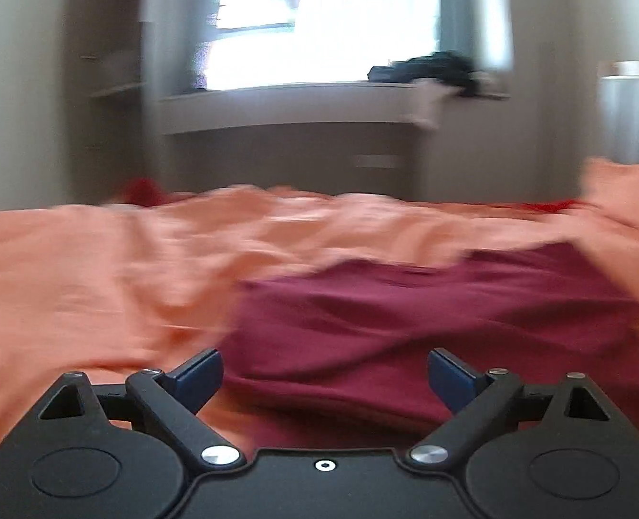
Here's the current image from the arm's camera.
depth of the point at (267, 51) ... 2.09 m
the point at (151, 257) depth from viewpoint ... 0.54 m
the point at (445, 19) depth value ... 1.78 m
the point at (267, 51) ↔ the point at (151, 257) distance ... 2.09 m
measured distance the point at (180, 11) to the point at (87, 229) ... 1.72 m
